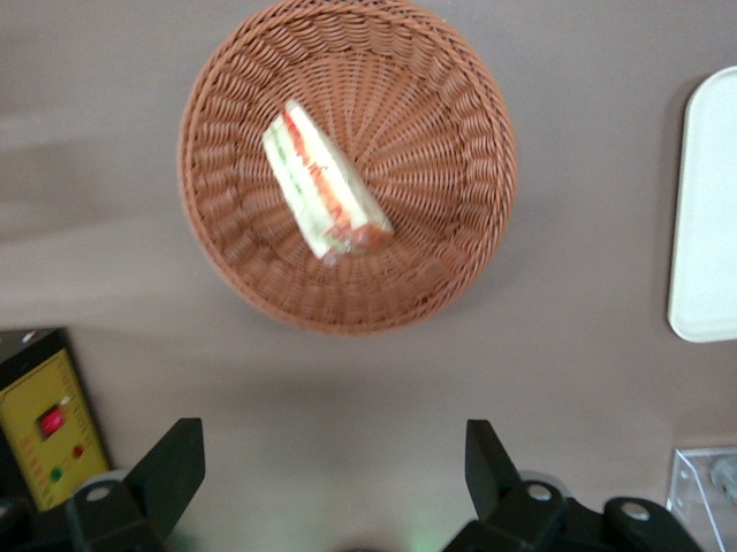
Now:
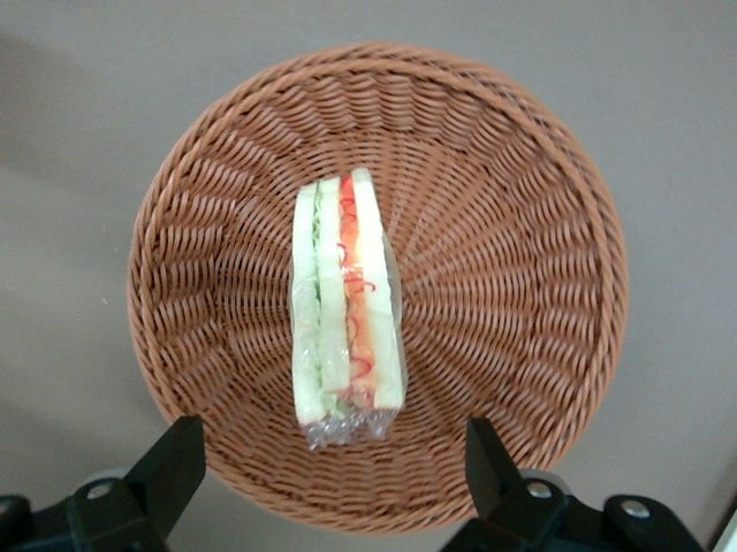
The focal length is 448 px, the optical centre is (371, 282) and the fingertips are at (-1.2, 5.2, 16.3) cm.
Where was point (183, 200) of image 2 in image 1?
[201, 182]
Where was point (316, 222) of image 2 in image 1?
[279, 149]
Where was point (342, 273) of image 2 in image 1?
[306, 169]
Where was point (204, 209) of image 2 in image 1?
[216, 181]
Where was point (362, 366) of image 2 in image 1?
[337, 212]
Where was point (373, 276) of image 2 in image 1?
[323, 162]
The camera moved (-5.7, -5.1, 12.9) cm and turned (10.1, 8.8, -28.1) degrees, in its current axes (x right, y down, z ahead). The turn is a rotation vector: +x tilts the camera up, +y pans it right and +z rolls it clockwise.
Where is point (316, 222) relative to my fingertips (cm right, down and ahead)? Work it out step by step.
Match in image 1: (279, 149)
Lens distortion: small
Corrected for the turn = (279, 149) rotated by (-10.1, -8.8, 28.1) degrees = (268, 182)
Shift in x = 268 - 316 = -48 px
Pixels from centre = 268 - 371 = -103 px
Depth = (focal length * move right - pixels from centre * move ahead) / shift = (448 * (-5.7) - (-103) * 12.9) / (-48) = (-2553.6 - (-1328.7)) / (-48) = -1224.9 / (-48) = 25.5 cm
Right of the camera = (x - centre x) * depth / focal length = (316 - 371) * 25.5 / 448 = -3.1 cm
Down from the camera = (y - centre y) * depth / focal length = (222 - 282) * 25.5 / 448 = -3.4 cm
Offset = (right, down, depth) - fingertips = (-3.1, -3.4, 25.5) - (-1.2, 5.2, 16.3) = (-1.9, -8.6, 9.2) cm
Would closing now pinch that exact spot? no
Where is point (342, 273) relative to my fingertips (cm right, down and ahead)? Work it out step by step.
Match in image 1: (306, 169)
Lens distortion: small
Corrected for the turn = (306, 169) rotated by (-10.1, -8.8, 28.1) degrees = (282, 212)
Shift in y = 212 - 273 = -61 px
Pixels from centre = 212 - 282 = -70 px
Depth = (focal length * move down - pixels from centre * move ahead) / shift = (448 * (-5.1) - (-70) * 12.9) / (-61) = (-2284.8 - (-903)) / (-61) = -1381.8 / (-61) = 22.7 cm
Right of the camera = (x - centre x) * depth / focal length = (342 - 371) * 22.7 / 448 = -1.5 cm
Down from the camera = (y - centre y) * depth / focal length = (273 - 282) * 22.7 / 448 = -0.5 cm
Offset = (right, down, depth) - fingertips = (-1.5, -0.5, 22.7) - (-1.2, 5.2, 16.3) = (-0.3, -5.7, 6.4) cm
Would closing now pinch that exact spot? no
